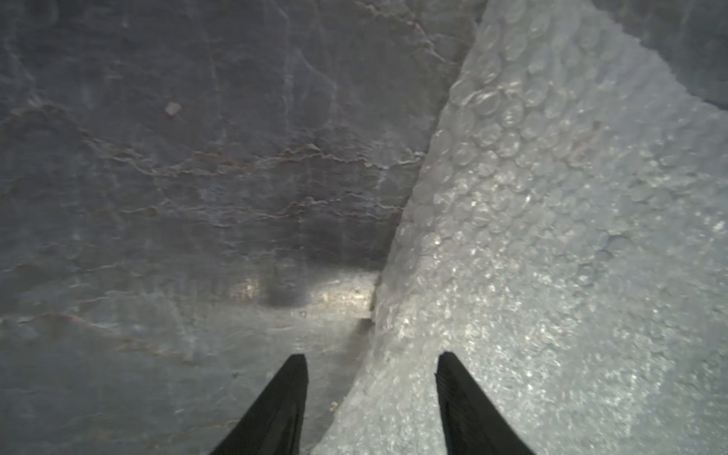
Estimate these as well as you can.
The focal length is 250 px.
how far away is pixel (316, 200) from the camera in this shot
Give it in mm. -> 104mm.
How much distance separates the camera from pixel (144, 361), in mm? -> 108mm.
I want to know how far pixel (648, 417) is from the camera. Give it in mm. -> 200mm.
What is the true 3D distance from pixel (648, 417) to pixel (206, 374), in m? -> 0.317m.
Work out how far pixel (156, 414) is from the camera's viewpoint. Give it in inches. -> 4.6in.
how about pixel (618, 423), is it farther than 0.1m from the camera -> Yes.
